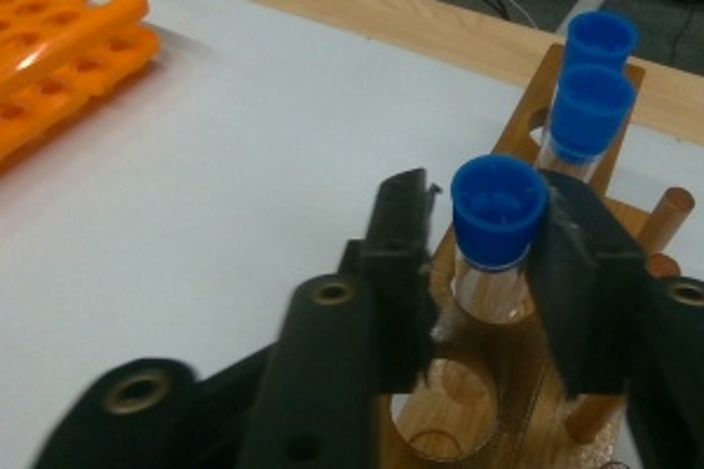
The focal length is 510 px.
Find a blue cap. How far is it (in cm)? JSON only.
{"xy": [496, 188], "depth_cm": 8.0}
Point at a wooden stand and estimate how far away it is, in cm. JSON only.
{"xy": [508, 437], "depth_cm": 8.8}
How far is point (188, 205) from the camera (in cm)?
24.4
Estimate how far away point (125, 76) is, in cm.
28.7
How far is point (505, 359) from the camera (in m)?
0.095
